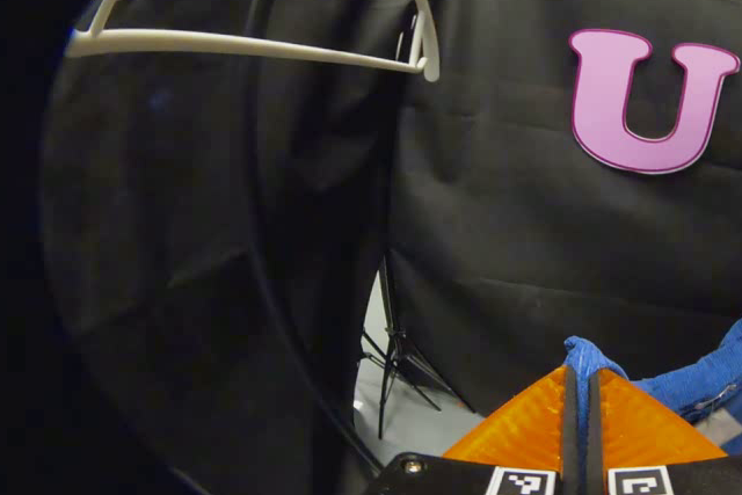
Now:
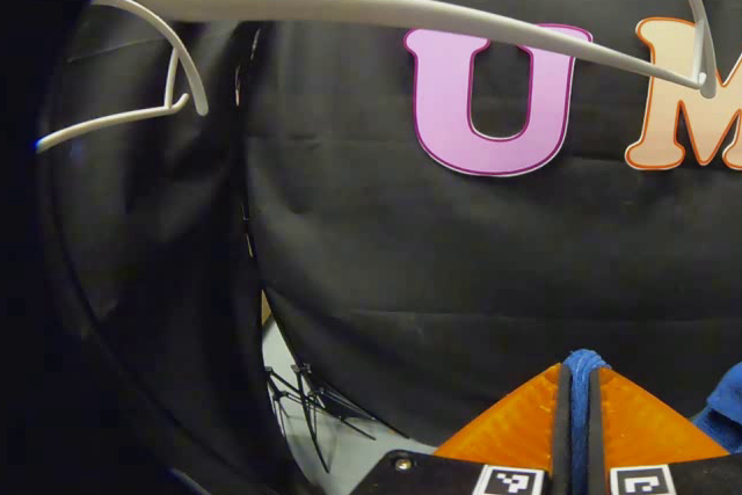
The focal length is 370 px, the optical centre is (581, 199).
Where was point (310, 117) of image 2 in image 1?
[468, 100]
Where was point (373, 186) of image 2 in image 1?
[525, 168]
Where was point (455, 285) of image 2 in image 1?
[581, 264]
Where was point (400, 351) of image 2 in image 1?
[513, 316]
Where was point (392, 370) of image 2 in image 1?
[499, 332]
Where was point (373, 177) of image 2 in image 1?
[526, 161]
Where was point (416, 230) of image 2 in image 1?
[558, 211]
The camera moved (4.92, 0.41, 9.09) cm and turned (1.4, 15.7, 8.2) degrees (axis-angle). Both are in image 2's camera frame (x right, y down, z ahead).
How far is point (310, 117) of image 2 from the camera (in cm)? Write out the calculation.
Same point in image 1: (468, 100)
Lens distortion: too large to triangulate
Estimated depth ≈ 51.5 cm
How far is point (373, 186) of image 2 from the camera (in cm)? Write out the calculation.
Same point in image 1: (525, 168)
Lens distortion: too large to triangulate
Estimated depth ≈ 56.1 cm
